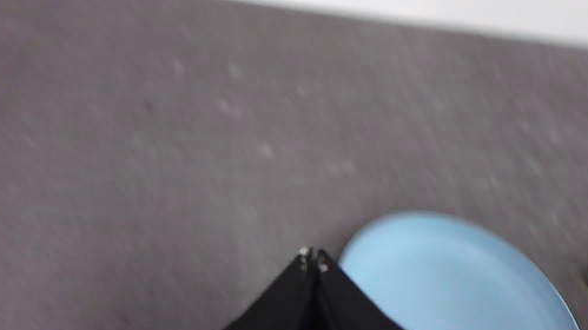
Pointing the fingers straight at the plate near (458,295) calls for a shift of 12 centimetres right and 19 centimetres down.
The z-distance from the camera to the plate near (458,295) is 45 centimetres.
